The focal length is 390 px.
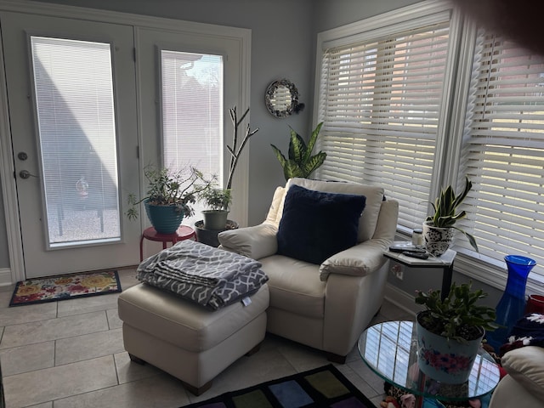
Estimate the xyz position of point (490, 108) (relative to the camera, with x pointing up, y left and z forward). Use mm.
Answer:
(551, -1262, 2275)

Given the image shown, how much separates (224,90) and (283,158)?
78cm

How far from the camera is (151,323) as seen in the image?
1950mm

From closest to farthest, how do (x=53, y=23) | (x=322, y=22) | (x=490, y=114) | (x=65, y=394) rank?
(x=65, y=394), (x=490, y=114), (x=53, y=23), (x=322, y=22)

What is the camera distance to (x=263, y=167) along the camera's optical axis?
12.3 ft

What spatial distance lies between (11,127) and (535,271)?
11.5 feet

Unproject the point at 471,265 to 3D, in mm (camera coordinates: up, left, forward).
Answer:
(-379, -1226, 2428)

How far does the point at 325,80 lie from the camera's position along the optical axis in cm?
366

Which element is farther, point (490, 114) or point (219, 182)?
point (219, 182)

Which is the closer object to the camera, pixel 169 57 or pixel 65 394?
pixel 65 394

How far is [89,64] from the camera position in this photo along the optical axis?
2988 millimetres

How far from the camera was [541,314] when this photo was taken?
1932 millimetres

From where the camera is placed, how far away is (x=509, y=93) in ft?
7.07

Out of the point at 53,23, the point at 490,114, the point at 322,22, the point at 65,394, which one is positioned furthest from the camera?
the point at 322,22

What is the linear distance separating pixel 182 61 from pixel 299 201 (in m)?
1.62

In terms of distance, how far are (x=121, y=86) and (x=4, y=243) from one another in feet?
4.87

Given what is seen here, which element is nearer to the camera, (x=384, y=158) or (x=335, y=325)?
(x=335, y=325)

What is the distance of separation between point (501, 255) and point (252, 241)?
149 cm

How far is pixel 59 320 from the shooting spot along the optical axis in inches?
101

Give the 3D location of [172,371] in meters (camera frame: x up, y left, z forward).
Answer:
(-0.83, 0.49, 1.94)

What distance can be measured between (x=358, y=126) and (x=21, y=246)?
112 inches

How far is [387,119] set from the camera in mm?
3039

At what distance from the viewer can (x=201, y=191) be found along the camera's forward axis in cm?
329
